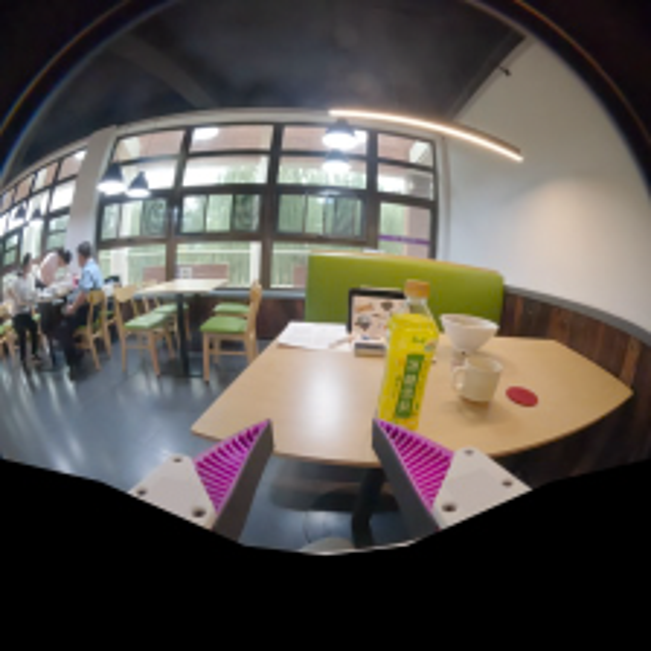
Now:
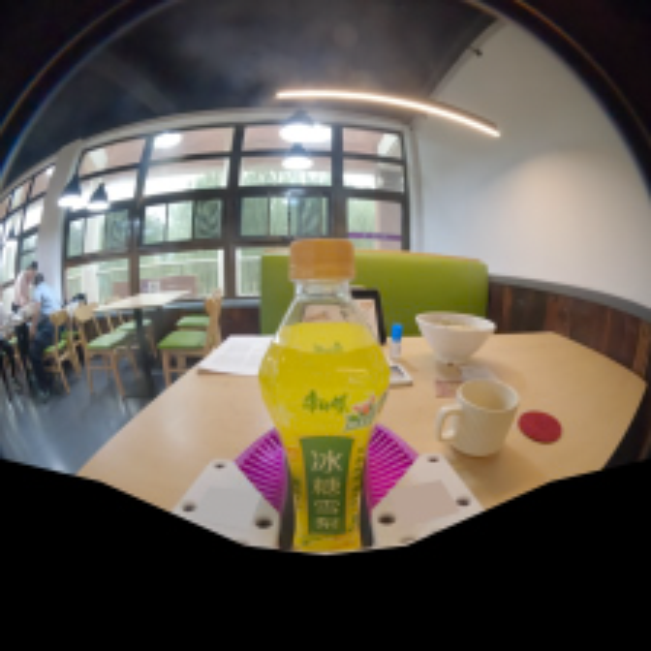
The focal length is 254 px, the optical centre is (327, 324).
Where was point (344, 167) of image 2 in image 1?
[378, 171]
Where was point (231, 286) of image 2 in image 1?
[266, 277]
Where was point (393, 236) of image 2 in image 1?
[421, 241]
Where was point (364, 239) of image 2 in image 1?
[394, 242]
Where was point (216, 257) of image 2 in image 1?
[249, 248]
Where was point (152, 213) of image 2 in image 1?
[191, 203]
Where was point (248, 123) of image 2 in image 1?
[287, 123]
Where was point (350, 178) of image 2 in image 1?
[383, 182]
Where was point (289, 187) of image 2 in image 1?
[325, 187]
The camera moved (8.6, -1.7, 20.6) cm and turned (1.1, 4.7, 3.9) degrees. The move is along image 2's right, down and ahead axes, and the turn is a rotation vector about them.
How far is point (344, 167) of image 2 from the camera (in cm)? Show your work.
Match in image 1: (378, 171)
Lens distortion: too large to triangulate
Depth by eye: about 290.2 cm
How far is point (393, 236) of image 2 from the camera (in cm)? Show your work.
Match in image 1: (421, 241)
Lens distortion: too large to triangulate
Depth by eye: about 318.6 cm
